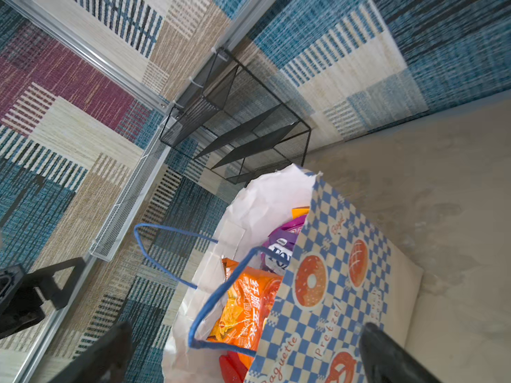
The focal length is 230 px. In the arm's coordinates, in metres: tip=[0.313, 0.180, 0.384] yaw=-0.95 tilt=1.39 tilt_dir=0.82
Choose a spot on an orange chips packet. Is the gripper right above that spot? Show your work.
Orange chips packet: pixel (252, 293)
Spot straight below the gripper: below the image
Offset right in the image ≈ -0.124 m
Offset up in the image ≈ 0.115 m
Image right, in the arm's axes = (cos(yaw), sin(yaw)) = (cos(-0.95), sin(-0.95)) = (0.582, -0.813)
Image up, in the arm's axes = (-sin(yaw), cos(yaw)) = (0.813, 0.582)
Move = offset right × image right + offset up × image up = -0.124 × (0.582, -0.813) + 0.115 × (0.813, 0.582) = (0.021, 0.168) m
New position = tip + move = (0.313, 0.180) + (0.021, 0.168) = (0.334, 0.348) m
Length of the move = √(0.021² + 0.168²) = 0.169 m
Lined up (within 0.02 m)? 0.169 ≥ 0.02, so no
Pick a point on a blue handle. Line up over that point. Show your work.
Blue handle: pixel (194, 287)
Spot straight below the gripper: below the image
Offset right in the image ≈ -0.223 m
Offset up in the image ≈ 0.154 m
Image right, in the arm's axes = (cos(yaw), sin(yaw)) = (cos(-0.95), sin(-0.95)) = (0.582, -0.813)
Image up, in the arm's axes = (-sin(yaw), cos(yaw)) = (0.813, 0.582)
Move = offset right × image right + offset up × image up = -0.223 × (0.582, -0.813) + 0.154 × (0.813, 0.582) = (-0.005, 0.271) m
New position = tip + move = (0.313, 0.180) + (-0.005, 0.271) = (0.308, 0.451) m
Length of the move = √((-0.005)² + 0.271²) = 0.271 m
Lined up to begin with (within 0.02 m)? 0.271 ≥ 0.02, so no
